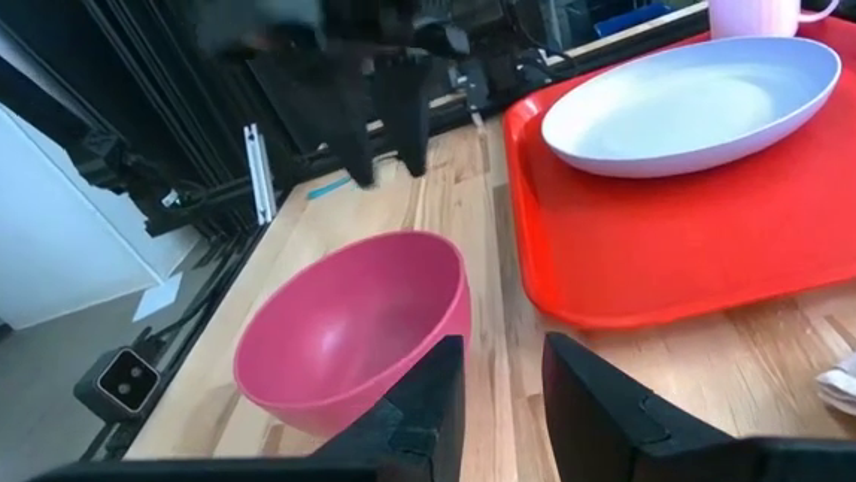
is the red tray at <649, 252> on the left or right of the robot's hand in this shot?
right
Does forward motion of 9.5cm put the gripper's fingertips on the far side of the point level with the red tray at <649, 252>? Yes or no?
no
